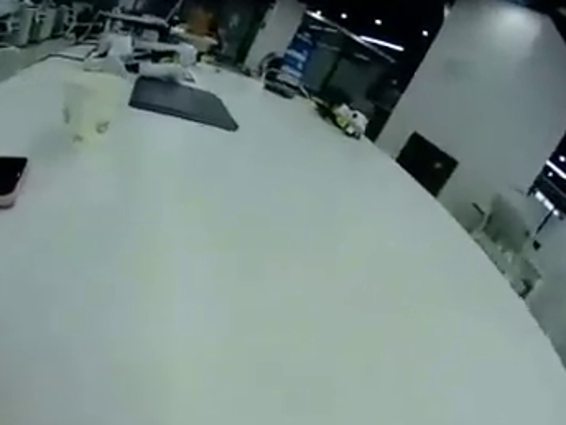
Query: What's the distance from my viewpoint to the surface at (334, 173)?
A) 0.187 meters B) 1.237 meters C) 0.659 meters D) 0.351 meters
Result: C
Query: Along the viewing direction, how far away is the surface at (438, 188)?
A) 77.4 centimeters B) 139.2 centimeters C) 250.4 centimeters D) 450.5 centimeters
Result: C
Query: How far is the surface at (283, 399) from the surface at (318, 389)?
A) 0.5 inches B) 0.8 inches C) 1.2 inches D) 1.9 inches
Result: C
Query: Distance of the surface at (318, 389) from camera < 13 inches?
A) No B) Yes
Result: B
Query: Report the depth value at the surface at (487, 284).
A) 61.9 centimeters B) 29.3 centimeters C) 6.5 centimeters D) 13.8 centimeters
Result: A
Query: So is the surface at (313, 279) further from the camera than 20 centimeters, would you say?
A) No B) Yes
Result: B
